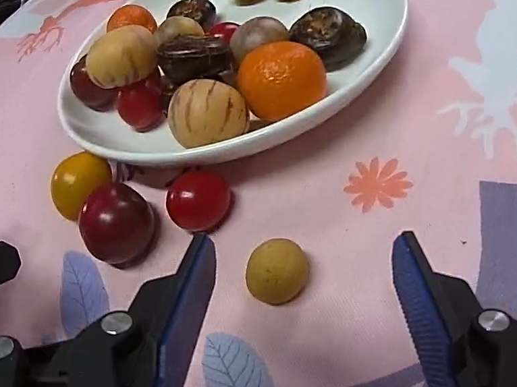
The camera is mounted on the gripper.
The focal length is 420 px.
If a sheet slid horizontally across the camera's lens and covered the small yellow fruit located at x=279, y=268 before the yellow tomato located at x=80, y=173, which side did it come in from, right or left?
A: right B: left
A

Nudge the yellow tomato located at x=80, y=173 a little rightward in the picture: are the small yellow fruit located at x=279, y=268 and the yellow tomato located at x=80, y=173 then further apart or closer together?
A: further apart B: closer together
B

